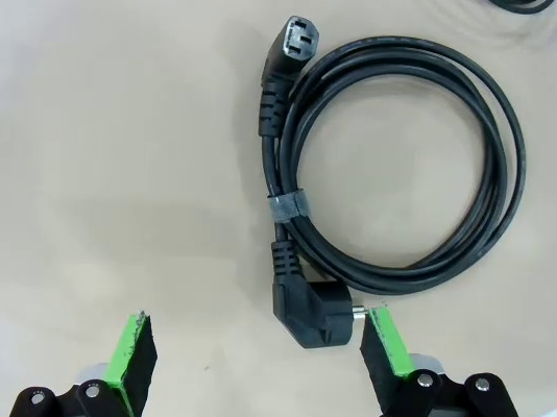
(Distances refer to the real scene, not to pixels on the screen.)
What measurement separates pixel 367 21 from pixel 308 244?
0.132m

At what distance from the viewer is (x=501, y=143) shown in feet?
0.666

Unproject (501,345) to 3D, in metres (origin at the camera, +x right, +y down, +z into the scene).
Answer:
(0.168, 0.101, 0.235)

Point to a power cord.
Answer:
[402, 167]

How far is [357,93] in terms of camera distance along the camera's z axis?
202 millimetres

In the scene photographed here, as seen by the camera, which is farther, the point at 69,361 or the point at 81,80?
the point at 69,361

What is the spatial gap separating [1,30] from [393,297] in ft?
1.017

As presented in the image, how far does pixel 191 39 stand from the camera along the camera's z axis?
0.192 m

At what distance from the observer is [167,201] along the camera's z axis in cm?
20.6

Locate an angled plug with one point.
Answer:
(315, 318)

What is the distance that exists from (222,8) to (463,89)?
145 mm

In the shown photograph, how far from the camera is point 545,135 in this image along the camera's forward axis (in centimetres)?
21.3

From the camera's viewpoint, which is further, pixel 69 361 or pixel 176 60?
pixel 69 361

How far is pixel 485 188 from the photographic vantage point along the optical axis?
0.689 feet

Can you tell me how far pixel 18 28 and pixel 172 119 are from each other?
129mm

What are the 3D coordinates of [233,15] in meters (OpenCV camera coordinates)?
(-0.024, -0.109, 0.192)

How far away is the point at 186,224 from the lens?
20.8cm

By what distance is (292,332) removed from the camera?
7.59 inches
